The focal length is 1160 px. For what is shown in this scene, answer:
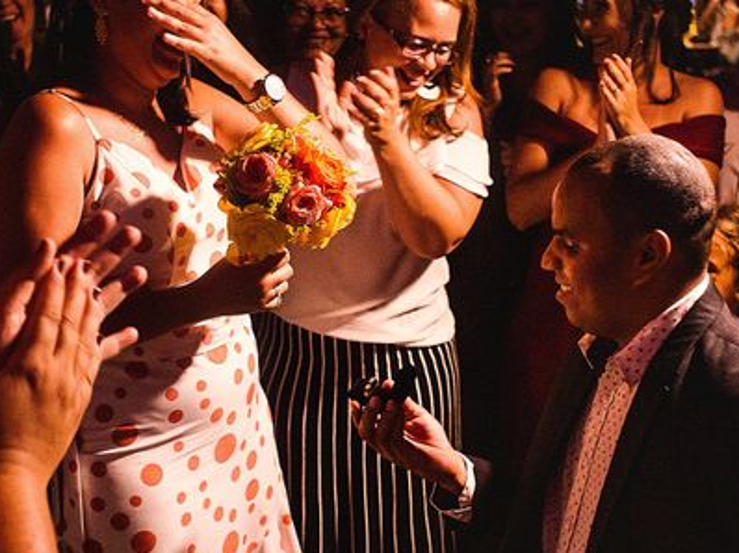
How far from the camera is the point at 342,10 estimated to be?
3813 mm

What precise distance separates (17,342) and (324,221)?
1269 millimetres

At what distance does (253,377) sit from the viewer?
103 inches

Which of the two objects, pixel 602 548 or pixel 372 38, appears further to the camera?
pixel 372 38

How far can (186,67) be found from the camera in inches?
100

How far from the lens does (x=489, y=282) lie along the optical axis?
379 cm

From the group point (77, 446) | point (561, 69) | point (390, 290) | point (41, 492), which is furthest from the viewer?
point (561, 69)

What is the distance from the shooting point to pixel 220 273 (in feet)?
7.77

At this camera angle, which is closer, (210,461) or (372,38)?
(210,461)

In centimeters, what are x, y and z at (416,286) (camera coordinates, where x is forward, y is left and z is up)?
(311, -13, -3)

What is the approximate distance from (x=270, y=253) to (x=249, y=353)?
30 centimetres

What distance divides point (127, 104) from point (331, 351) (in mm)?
905

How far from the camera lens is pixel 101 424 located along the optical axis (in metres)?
2.35

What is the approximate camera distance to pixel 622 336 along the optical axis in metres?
2.16

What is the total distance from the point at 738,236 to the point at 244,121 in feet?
4.83

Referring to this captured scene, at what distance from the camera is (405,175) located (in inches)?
116

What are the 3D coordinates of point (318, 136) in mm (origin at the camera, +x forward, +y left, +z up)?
(2886, 127, 347)

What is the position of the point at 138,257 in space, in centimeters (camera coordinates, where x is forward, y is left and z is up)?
(236, 47, 4)

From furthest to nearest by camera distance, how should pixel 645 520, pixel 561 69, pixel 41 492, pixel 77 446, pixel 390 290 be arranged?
pixel 561 69 > pixel 390 290 > pixel 77 446 > pixel 645 520 > pixel 41 492

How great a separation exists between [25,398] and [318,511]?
6.24 ft

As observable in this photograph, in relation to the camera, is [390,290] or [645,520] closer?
[645,520]

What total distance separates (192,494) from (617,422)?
904mm

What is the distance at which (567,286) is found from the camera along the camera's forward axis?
2.19 m
